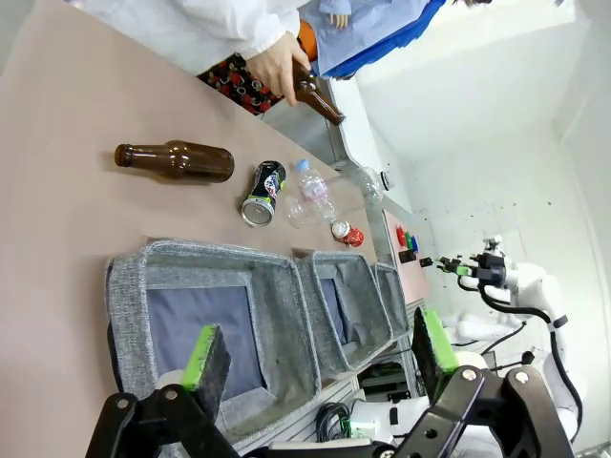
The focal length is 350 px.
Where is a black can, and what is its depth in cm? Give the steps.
Location: (263, 193)
Edge pixels: (252, 188), (277, 199)
Apparent span = sqrt((277 - 252)**2 + (199 - 188)**2) = 27 px
True span ~ 4.7 cm
Distance = focal length * true span / apparent span = 350 * 4.7 / 27 = 60.9 cm
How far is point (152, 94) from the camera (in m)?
0.448
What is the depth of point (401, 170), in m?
3.513
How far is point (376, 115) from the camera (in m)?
2.663
